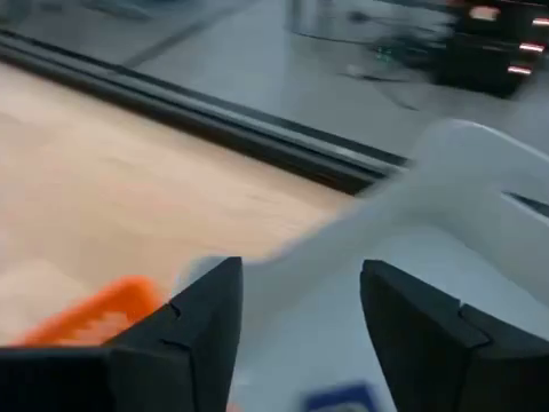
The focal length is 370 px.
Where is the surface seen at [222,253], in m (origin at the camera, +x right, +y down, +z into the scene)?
(-0.035, 0.032, 0.248)

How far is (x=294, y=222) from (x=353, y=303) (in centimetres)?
7.3

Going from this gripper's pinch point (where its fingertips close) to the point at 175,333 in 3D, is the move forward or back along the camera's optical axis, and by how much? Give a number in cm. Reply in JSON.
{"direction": "back", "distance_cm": 4.8}

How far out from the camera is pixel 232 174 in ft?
0.991

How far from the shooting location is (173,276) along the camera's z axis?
0.769 ft

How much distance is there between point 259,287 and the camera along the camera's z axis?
19.6 cm

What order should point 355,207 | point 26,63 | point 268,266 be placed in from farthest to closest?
point 26,63, point 355,207, point 268,266

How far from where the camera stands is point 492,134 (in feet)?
0.677

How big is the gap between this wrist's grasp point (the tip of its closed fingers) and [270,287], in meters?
0.099

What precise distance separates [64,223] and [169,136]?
119 millimetres

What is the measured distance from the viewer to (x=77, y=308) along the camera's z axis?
158mm

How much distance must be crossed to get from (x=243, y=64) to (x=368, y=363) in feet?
6.485

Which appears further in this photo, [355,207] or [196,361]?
[355,207]

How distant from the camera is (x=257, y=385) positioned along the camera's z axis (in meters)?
0.191

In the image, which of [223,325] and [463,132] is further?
[463,132]

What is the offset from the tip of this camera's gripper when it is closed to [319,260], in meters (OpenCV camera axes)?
(0.020, 0.014, 0.116)

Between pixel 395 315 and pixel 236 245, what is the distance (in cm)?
17.9

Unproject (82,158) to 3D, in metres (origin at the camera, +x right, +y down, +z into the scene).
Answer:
(-0.164, -0.041, 0.311)

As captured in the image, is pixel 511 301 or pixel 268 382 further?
pixel 511 301

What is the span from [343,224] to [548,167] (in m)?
0.109

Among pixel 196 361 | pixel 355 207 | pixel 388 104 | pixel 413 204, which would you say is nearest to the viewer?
pixel 196 361

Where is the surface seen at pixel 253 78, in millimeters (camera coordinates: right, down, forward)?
(-108, -641, 1861)

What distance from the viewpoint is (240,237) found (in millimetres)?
258

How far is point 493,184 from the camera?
218mm

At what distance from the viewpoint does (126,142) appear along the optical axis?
32.8cm

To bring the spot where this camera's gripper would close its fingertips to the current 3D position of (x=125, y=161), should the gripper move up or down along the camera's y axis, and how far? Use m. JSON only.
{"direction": "up", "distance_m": 0.056}

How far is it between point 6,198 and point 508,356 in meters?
0.329
